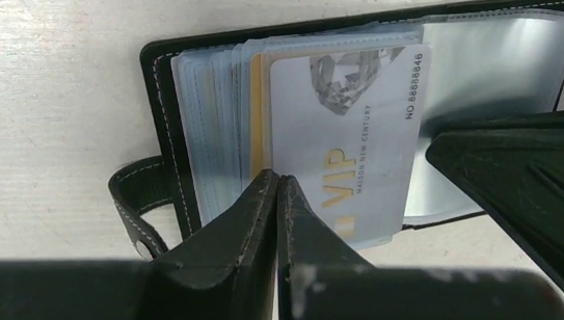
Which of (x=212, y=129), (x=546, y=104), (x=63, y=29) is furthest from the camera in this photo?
(x=546, y=104)

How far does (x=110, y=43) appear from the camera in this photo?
13.2 centimetres

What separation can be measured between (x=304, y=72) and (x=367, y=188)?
0.06 metres

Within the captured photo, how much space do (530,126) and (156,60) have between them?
0.423 feet

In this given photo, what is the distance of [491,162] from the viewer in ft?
0.52

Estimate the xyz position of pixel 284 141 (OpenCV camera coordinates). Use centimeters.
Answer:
(0.1, -0.6, 14.9)

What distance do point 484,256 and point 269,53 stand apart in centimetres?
18.3

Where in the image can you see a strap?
(138,171)

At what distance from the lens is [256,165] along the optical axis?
0.15m

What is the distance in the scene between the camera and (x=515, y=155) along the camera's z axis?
0.15 metres

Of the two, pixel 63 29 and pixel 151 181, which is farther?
pixel 151 181

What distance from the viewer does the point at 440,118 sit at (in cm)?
16.9

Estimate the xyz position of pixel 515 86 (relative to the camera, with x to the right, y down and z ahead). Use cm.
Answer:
(8.9, -2.8, 16.6)

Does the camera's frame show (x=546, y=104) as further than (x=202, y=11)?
Yes

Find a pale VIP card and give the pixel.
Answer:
(345, 147)

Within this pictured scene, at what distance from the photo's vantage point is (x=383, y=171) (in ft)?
0.55

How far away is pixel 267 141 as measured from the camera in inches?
5.86

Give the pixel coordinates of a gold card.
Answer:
(254, 121)

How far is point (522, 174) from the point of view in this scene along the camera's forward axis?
0.499 feet

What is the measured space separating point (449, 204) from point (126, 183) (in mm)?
134
